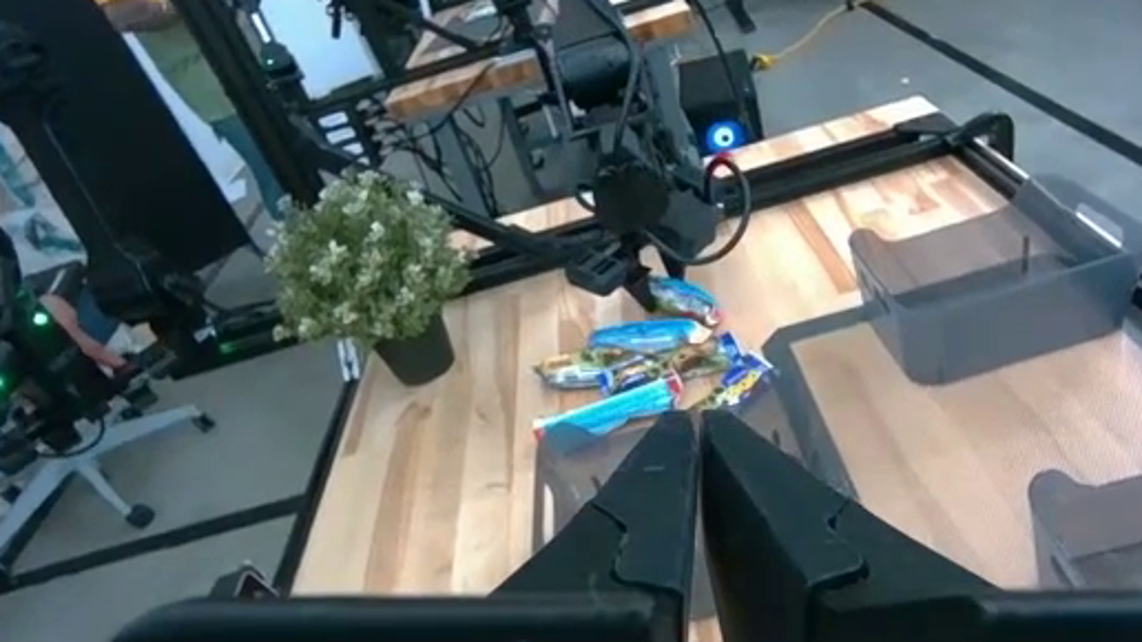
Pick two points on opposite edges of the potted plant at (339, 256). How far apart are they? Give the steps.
Actual size ≈ 16.3 cm
Opposite edges: (278, 233), (447, 298)
Size in the image = sqrt((447 - 278)^2 + (298 - 233)^2) = 181 px
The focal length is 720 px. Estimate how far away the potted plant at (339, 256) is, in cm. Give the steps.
Distance = focal length * actual size / size in the image = 720 * 16.3 / 181 = 64.8 cm
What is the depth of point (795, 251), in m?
0.772
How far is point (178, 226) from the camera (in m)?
3.164
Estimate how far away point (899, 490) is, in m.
0.504
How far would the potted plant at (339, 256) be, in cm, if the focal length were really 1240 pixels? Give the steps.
Distance = focal length * actual size / size in the image = 1240 * 16.3 / 181 = 111.7 cm
